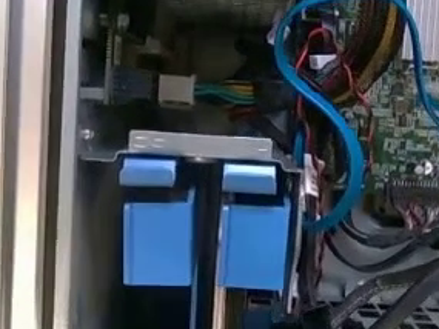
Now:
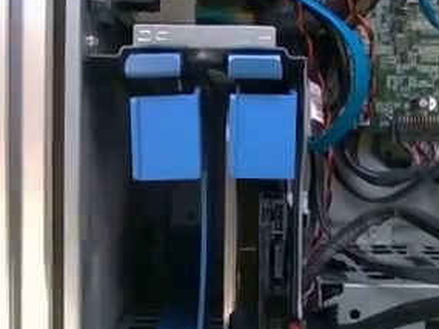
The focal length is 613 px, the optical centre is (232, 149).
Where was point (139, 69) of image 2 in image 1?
[133, 180]
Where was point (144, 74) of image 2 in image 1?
[138, 184]
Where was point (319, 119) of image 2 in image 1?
[314, 192]
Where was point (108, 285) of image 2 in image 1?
out of view
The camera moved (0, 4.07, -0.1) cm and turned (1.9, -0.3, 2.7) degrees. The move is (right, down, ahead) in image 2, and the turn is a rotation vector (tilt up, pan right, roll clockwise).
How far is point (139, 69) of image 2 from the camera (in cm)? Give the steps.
Same point in image 1: (133, 180)
Lens distortion: small
Corrected for the turn = (133, 180) rotated by (-1.9, 0.3, -2.7) degrees = (138, 205)
Shift in y = 205 - 69 = 136 px
Pixels from centre = 205 - 149 = 56 px
Depth = (focal length × move down - pixels from centre × move ahead) / shift = (613 × 4.07 - 56 × (-0.1)) / 136 = (2494.91 - (-5.6)) / 136 = 2500.51 / 136 = 18.4 cm
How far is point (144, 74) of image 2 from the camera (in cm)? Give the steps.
Same point in image 1: (138, 184)
Lens distortion: small
Corrected for the turn = (138, 184) rotated by (-1.9, 0.3, -2.7) degrees = (143, 209)
Shift in y = 209 - 74 = 135 px
Pixels from centre = 209 - 149 = 60 px
Depth = (focal length × move down - pixels from centre × move ahead) / shift = (613 × 4.07 - 60 × (-0.1)) / 135 = (2494.91 - (-6)) / 135 = 2500.91 / 135 = 18.5 cm
